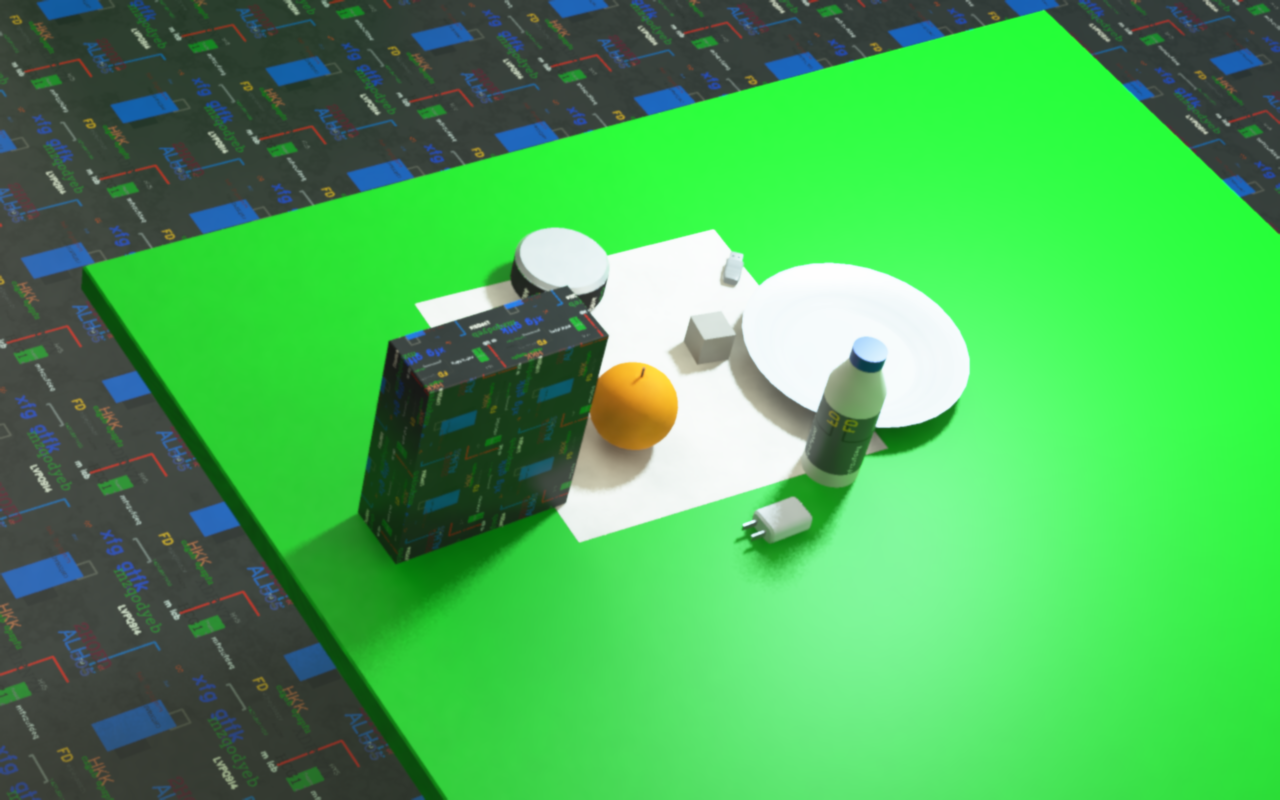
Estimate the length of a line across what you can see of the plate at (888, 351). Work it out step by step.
Real span ≈ 20.6 cm
Opposite edges: (743, 316), (968, 371)
Span in the image = √((968 - 743)² + (371 - 316)²) = 232 px
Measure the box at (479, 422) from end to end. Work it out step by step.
Real span ≈ 18.9 cm
Opposite edges: (367, 460), (596, 384)
Span in the image = √((596 - 367)² + (460 - 384)²) = 241 px
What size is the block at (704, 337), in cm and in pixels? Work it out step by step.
Real span ≈ 4.5 cm
Opposite edges: (684, 341), (734, 333)
Span in the image = √((734 - 684)² + (341 - 333)²) = 51 px
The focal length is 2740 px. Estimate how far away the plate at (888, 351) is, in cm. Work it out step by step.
Depth = focal length × real span / span in the image = 2740 × 20.6 / 232 = 243.3 cm
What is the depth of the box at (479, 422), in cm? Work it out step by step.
Depth = focal length × real span / span in the image = 2740 × 18.9 / 241 = 214.9 cm
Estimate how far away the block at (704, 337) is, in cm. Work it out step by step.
Depth = focal length × real span / span in the image = 2740 × 4.5 / 51 = 241.8 cm
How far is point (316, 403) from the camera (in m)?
2.276
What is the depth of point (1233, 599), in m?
2.322
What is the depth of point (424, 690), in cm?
208.4
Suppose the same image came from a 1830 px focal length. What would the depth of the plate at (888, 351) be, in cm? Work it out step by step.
Depth = focal length × real span / span in the image = 1830 × 20.6 / 232 = 162.5 cm
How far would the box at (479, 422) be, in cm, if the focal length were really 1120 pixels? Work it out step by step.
Depth = focal length × real span / span in the image = 1120 × 18.9 / 241 = 87.8 cm
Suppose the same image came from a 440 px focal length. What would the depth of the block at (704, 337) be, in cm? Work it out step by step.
Depth = focal length × real span / span in the image = 440 × 4.5 / 51 = 38.8 cm
